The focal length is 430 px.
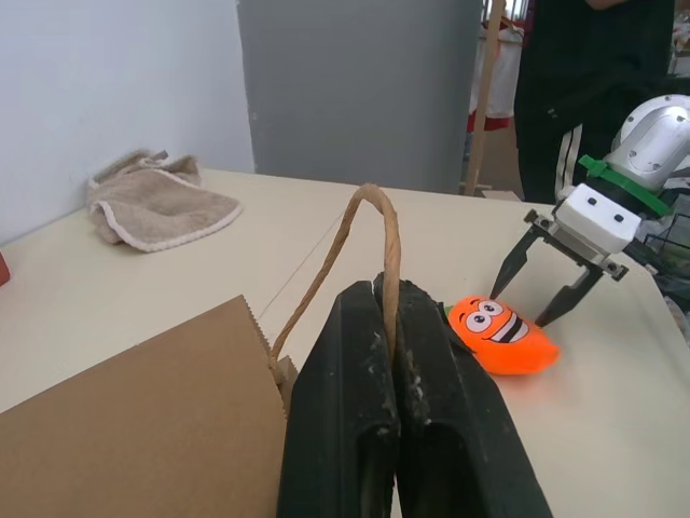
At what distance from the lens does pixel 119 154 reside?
0.676 m

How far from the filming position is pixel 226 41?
2.823ft

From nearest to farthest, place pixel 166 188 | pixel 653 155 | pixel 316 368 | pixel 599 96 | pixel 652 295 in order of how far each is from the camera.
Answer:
pixel 316 368, pixel 653 155, pixel 652 295, pixel 166 188, pixel 599 96

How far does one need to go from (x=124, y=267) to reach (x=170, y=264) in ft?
0.174

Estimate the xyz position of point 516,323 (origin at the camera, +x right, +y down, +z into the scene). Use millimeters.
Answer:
(137, 49, 338)

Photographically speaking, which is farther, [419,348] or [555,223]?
[555,223]

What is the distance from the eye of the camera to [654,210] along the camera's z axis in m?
0.305

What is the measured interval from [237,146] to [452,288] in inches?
27.23

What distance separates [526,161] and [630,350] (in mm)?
696

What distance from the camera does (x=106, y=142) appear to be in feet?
2.136

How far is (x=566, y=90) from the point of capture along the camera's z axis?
0.870 meters

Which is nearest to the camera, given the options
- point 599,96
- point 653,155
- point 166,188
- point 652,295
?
point 653,155

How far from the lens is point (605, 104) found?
0.857 m

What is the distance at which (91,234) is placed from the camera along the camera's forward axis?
22.18 inches

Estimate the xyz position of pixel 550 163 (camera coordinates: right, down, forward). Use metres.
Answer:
(0.454, -0.217, 0.935)

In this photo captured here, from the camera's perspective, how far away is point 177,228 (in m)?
0.556

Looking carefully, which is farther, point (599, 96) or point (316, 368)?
point (599, 96)

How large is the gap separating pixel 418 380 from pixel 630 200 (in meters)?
0.323

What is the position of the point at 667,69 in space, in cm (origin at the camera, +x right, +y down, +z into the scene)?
(66.3, -39.5, 86.3)

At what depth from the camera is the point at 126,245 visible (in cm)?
53.8

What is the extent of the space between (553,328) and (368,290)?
37.4 centimetres

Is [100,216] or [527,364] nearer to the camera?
[527,364]

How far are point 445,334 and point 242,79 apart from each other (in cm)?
98.3
